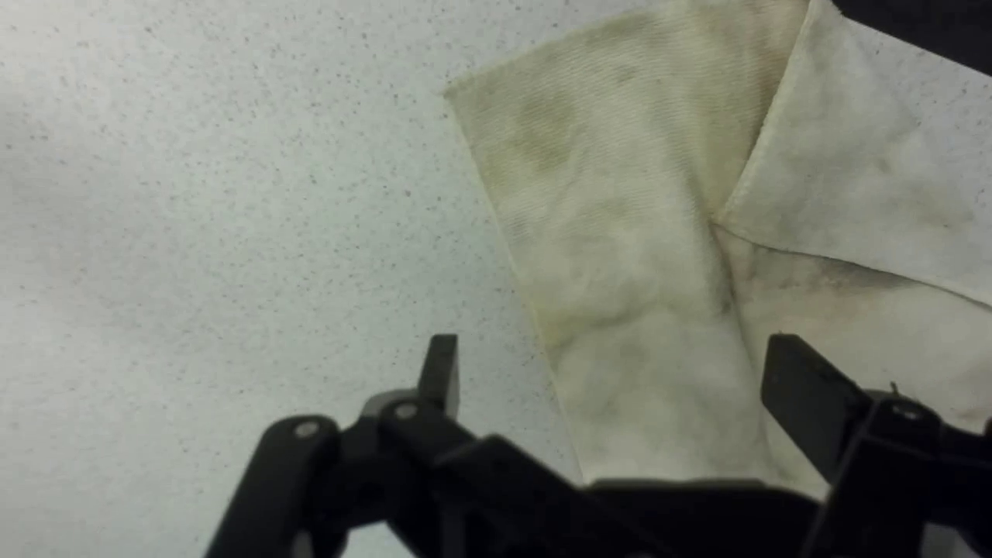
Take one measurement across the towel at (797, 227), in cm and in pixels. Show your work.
Physical size: about 21.8 cm
Edges: (535, 324), (950, 172)
Size in pixels = sqrt((950 - 535)^2 + (324 - 172)^2) = 442 px
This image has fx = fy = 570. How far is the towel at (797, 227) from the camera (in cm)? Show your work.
Distance = focal length * physical size / size in pixels = 570 * 21.8 / 442 = 28.1 cm
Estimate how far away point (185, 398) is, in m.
0.351
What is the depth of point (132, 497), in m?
0.384
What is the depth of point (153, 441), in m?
0.365
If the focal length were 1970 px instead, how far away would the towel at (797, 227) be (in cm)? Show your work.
Distance = focal length * physical size / size in pixels = 1970 * 21.8 / 442 = 97.2 cm
